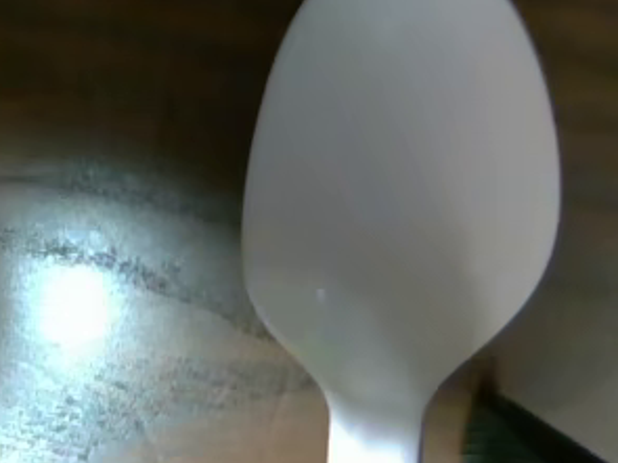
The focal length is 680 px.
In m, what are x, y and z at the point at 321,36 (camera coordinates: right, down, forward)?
(0.001, -0.020, 0.070)

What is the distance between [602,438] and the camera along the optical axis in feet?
0.352

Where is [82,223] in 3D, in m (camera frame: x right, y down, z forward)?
(-0.027, -0.001, 0.079)

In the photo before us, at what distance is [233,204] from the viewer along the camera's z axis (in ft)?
0.265

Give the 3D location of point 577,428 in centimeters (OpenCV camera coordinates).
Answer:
(3.7, 2.8, 10.6)

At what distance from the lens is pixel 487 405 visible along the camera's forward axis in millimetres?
95

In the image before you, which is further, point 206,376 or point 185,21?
point 206,376

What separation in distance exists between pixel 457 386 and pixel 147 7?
0.215ft

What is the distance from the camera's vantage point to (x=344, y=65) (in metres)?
0.071

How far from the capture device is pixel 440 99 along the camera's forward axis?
0.241 ft

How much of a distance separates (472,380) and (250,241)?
39 mm

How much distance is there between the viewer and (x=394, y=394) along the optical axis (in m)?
0.095

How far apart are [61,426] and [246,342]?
3.0 cm

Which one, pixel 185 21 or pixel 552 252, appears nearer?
pixel 185 21

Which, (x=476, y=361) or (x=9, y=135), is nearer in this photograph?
(x=9, y=135)

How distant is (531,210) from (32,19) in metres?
0.059

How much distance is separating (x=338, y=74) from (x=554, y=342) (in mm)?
49

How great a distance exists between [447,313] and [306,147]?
28 millimetres

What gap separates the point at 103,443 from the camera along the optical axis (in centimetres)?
9.7

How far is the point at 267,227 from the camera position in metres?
0.080

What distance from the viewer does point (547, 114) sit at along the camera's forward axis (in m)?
0.078
